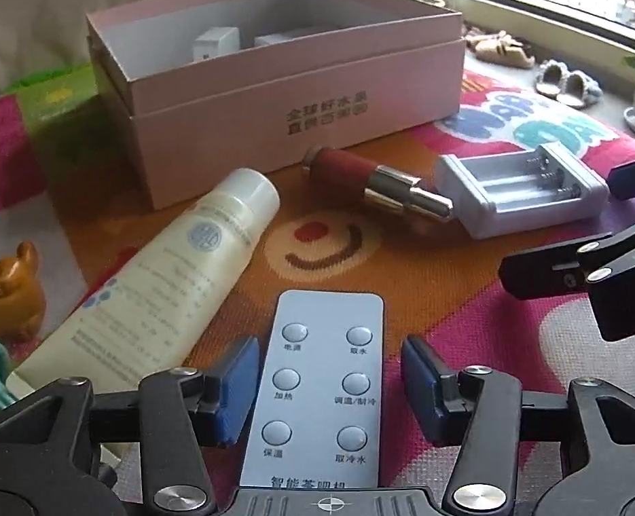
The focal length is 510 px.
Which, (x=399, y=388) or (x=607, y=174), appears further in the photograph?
(x=607, y=174)

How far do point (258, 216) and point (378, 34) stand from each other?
125 millimetres

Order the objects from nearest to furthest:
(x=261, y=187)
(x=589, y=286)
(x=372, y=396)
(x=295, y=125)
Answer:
(x=589, y=286) → (x=372, y=396) → (x=261, y=187) → (x=295, y=125)

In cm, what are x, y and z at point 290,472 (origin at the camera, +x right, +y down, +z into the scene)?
(-0.7, 5.6, 12.5)

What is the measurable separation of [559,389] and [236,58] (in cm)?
19.4

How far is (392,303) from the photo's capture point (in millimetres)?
193

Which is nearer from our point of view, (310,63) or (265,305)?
(265,305)

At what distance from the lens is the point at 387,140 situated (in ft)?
0.947

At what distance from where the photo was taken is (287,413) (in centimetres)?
14.0

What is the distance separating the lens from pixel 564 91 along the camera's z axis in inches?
64.37

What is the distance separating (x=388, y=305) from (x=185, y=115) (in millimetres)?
124

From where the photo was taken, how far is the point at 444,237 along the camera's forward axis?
0.222 m

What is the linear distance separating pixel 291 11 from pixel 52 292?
1.063 ft

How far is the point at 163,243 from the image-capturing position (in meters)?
0.185

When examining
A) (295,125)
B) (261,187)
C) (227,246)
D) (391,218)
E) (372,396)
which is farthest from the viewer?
(295,125)

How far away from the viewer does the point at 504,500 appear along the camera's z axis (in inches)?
2.44

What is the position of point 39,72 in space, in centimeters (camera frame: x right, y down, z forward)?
(-27.9, -18.0, 42.8)

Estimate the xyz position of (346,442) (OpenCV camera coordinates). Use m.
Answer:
(0.007, 0.050, 0.131)

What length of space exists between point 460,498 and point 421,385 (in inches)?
2.10

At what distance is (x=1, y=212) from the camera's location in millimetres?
252

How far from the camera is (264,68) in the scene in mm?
230

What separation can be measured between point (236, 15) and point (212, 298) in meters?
0.302

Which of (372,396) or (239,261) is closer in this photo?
(372,396)
